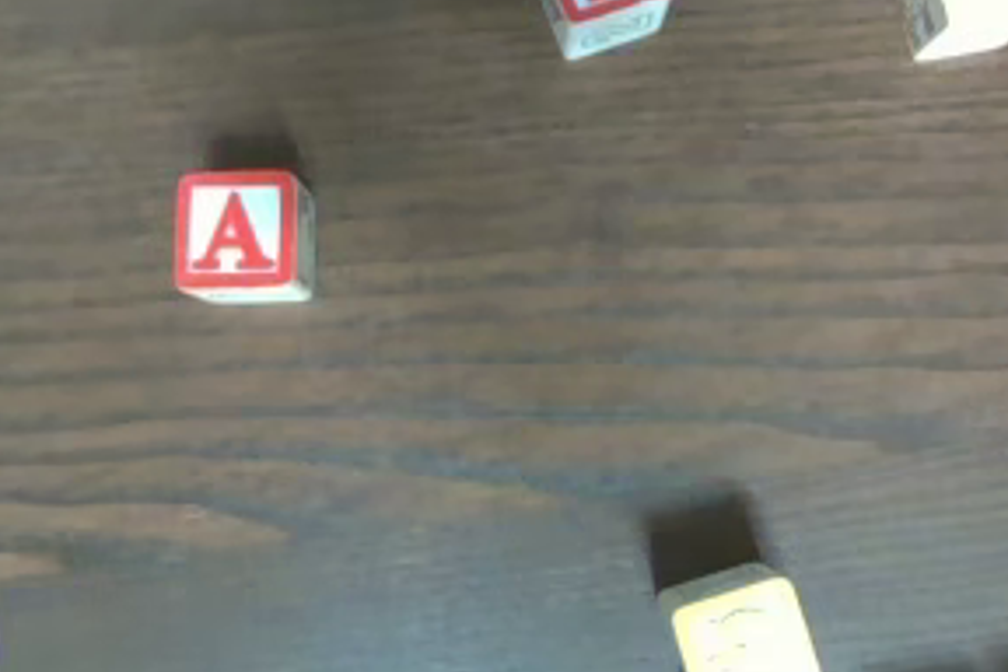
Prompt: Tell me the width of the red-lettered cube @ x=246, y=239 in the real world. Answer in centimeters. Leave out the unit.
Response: 3.4

